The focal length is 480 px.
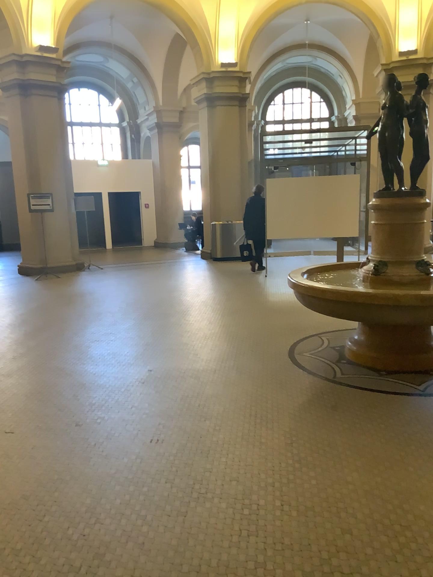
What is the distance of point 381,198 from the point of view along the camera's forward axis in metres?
4.28

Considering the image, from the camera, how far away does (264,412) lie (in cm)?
345

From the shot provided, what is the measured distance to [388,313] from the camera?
3678mm

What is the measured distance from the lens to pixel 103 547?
2.14 metres

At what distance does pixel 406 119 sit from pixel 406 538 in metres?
3.58

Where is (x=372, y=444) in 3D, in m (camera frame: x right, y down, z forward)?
(0.97, 1.00, 2.96)

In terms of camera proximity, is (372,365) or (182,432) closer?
(182,432)

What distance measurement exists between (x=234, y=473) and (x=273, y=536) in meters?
0.54

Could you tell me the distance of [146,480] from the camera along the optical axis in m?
2.65

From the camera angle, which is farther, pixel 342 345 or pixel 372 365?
pixel 342 345

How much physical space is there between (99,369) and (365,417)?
7.81 feet

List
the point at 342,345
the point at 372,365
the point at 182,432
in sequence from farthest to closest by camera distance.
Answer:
the point at 342,345 > the point at 372,365 > the point at 182,432

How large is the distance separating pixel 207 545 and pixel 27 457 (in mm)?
1365

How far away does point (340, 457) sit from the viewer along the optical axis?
2.82 metres

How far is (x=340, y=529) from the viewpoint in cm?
220

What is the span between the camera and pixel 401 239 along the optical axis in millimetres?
4234

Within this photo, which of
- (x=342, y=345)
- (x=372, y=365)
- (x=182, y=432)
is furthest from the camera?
(x=342, y=345)

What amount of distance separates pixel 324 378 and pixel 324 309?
59cm

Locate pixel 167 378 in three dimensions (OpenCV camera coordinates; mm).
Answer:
(-422, 838, 4148)

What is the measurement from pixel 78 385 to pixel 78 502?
167 cm

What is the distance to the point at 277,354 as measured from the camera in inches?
185

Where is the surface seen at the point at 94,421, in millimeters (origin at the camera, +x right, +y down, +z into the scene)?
(-855, 986, 3381)
